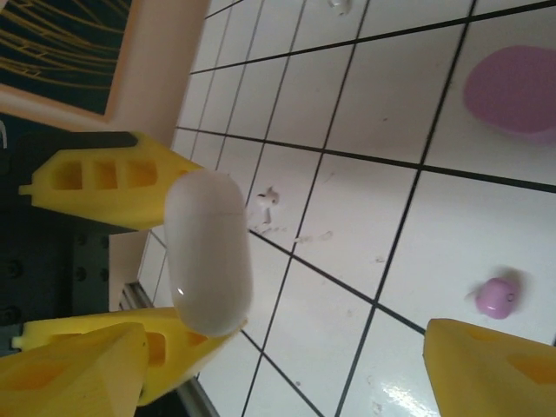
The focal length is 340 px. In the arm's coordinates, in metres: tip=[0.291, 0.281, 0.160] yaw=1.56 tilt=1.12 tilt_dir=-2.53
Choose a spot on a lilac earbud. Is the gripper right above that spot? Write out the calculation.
Lilac earbud: pixel (497, 295)
Going straight down, the gripper lands at: (501, 335)
Offset right in the picture ≈ 0.007 m
Offset up in the picture ≈ 0.019 m
Picture right, in the arm's axes = (cos(yaw), sin(yaw)) = (cos(1.56), sin(1.56)) = (0.011, 1.000)
Picture up, in the arm's axes = (-sin(yaw), cos(yaw)) = (-1.000, 0.011)
Move = offset right · picture right + offset up · picture up = 0.007 · (0.011, 1.000) + 0.019 · (-1.000, 0.011) = (-0.019, 0.007) m
Target = tip + move = (0.291, 0.281) + (-0.019, 0.007) = (0.272, 0.288) m
Length of the move = √((-0.019)² + 0.007²) = 0.02025 m
Lined up (within 0.02 m)? 0.02025 ≥ 0.02, so no
